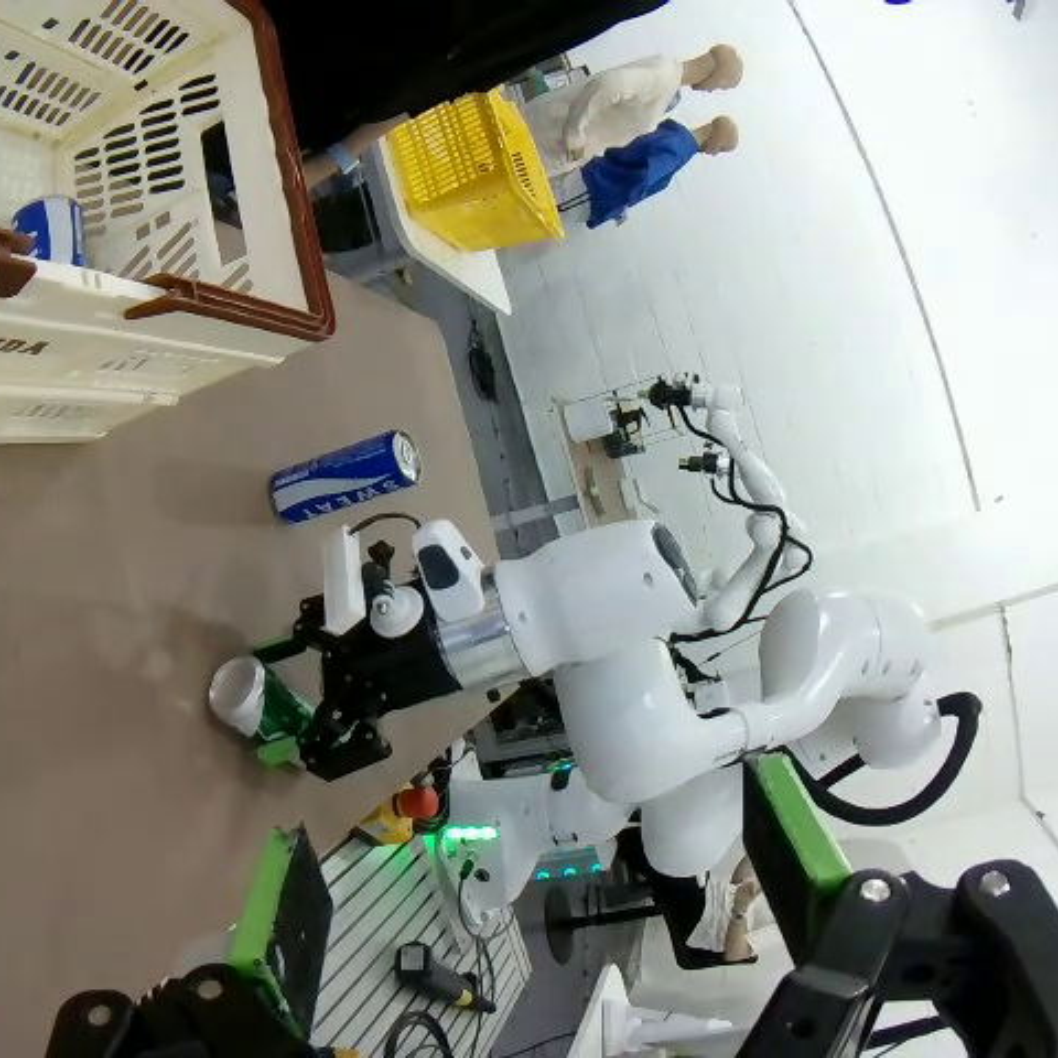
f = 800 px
| approx. length of the blue can seen at x=349, y=472 | 138 millimetres |
| the blue can seen at x=349, y=472 camera depth | 694 millimetres |
| the blue can seen at x=349, y=472 width across | 50 millimetres |
